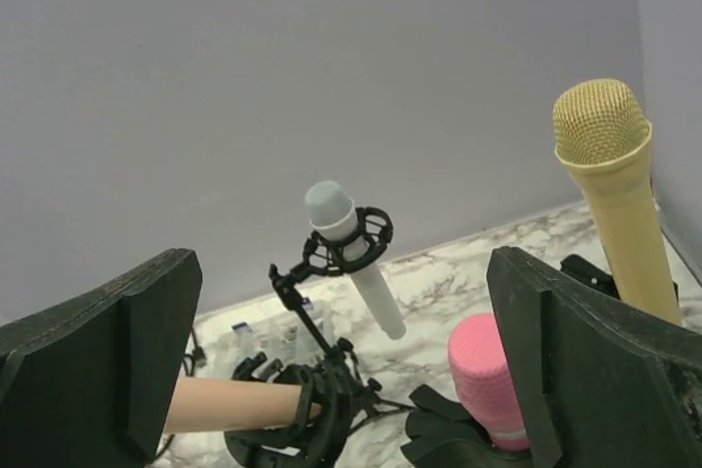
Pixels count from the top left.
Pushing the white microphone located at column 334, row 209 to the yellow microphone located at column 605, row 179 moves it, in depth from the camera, closer
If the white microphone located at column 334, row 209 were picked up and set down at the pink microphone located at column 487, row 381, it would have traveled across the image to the right.
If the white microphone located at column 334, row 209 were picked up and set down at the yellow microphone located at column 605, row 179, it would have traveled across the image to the right.
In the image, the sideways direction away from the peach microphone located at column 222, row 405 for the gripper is right.
